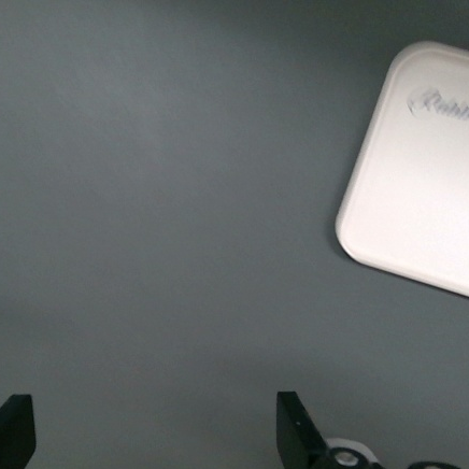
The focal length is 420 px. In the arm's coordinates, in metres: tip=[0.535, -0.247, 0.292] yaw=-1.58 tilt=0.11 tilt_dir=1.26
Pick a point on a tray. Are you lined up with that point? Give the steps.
Tray: pixel (449, 184)
Going straight down, the gripper lands at: (202, 303)
Gap right in the picture ≈ 0.253 m
Gap up in the picture ≈ 0.120 m
Picture right, in the arm's axes = (cos(yaw), sin(yaw)) = (cos(-1.58), sin(-1.58)) = (-0.009, -1.000)
Picture up, in the arm's axes = (-sin(yaw), cos(yaw)) = (1.000, -0.009)
Move = gap right × picture right + gap up × picture up = 0.253 × (-0.009, -1.000) + 0.120 × (1.000, -0.009) = (0.118, -0.254) m
New position = tip + move = (0.535, -0.247) + (0.118, -0.254) = (0.653, -0.501) m
Distance to move = √(0.118² + (-0.254)²) = 0.280 m
Lined up (within 0.02 m)? 0.280 ≥ 0.02, so no
